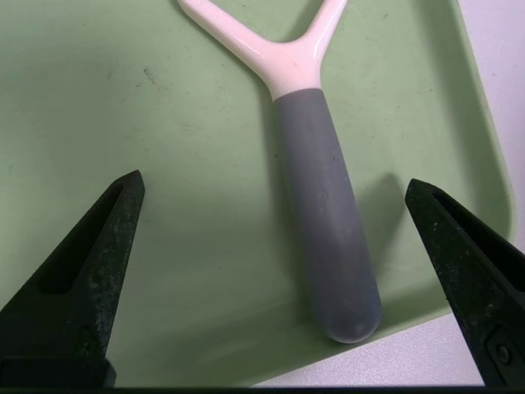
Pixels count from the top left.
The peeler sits 116 millimetres from the camera.
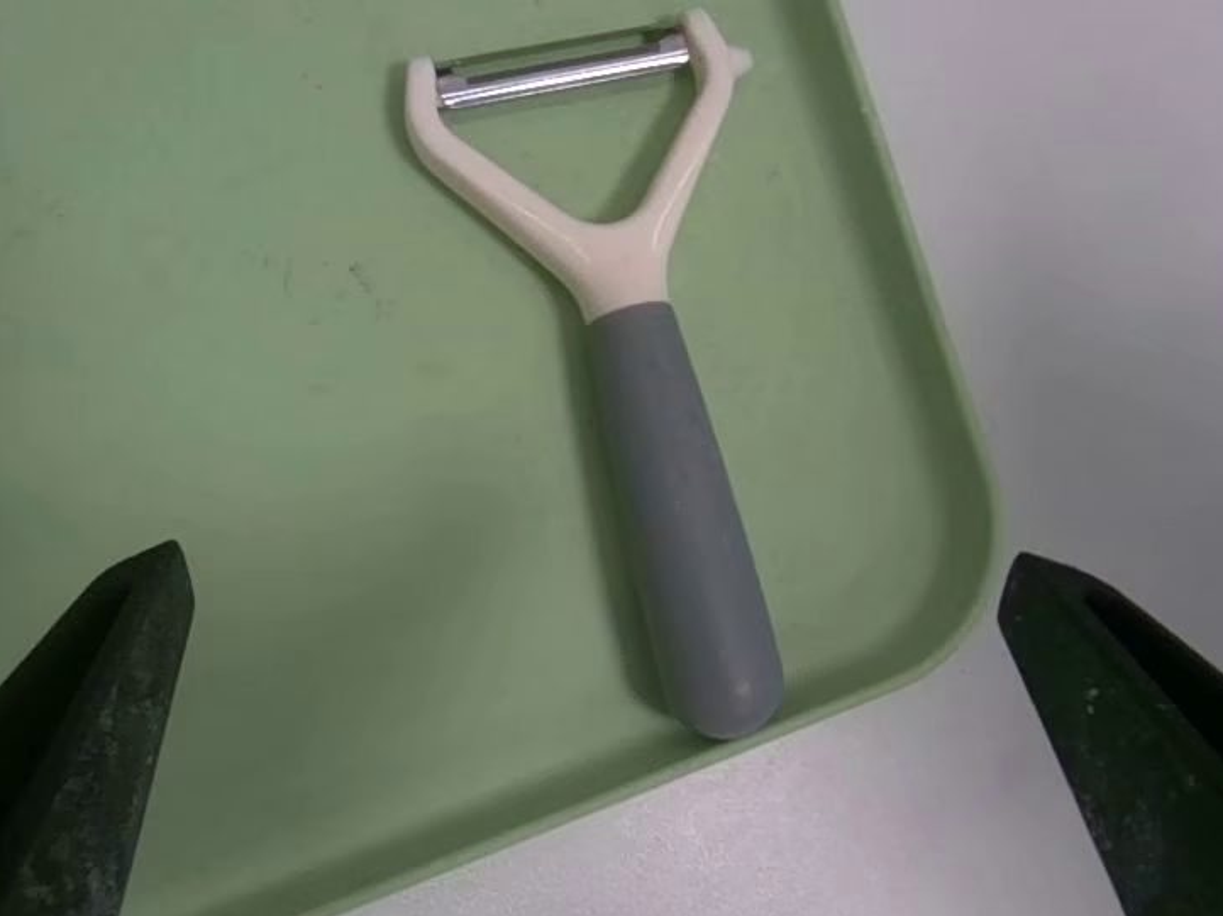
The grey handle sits 209 millimetres from the camera.
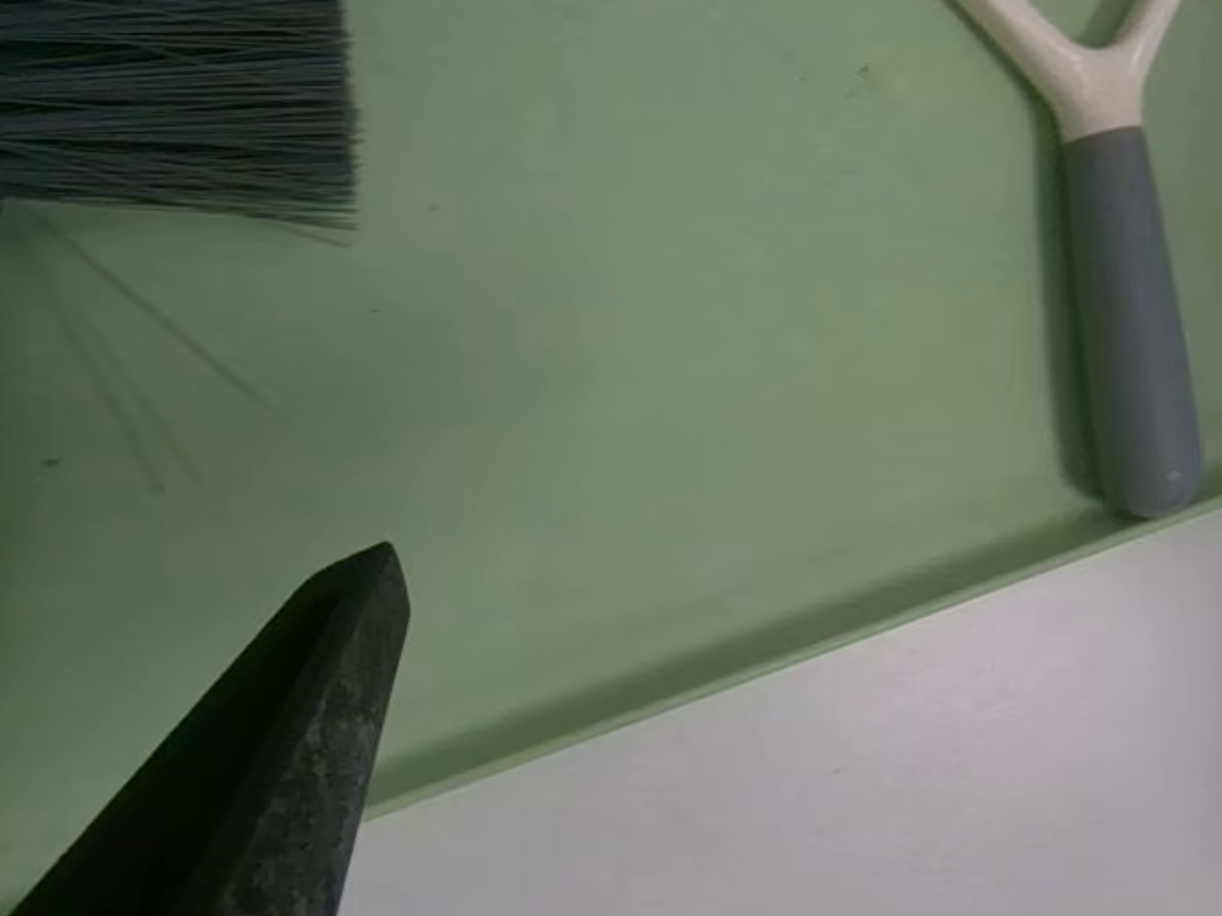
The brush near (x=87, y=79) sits 188 millimetres from the camera.
